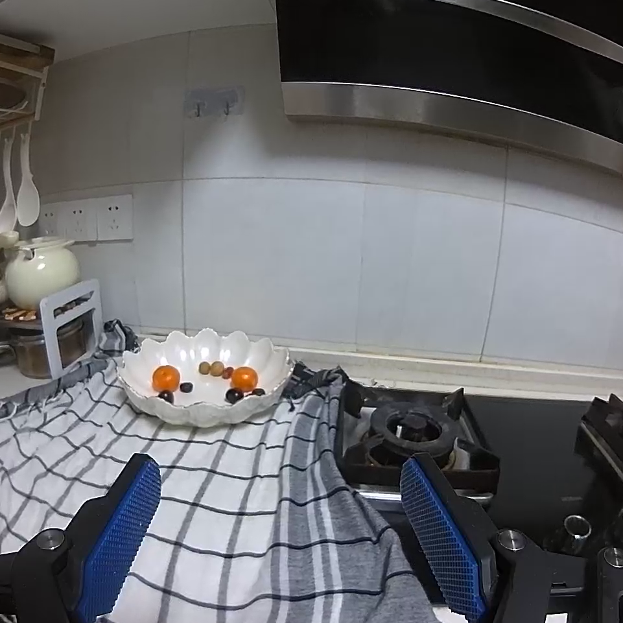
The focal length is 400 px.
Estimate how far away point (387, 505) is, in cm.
42.5
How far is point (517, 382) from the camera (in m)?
0.714
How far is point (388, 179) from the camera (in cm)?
64.2
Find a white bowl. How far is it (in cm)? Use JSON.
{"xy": [204, 410], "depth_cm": 51.9}
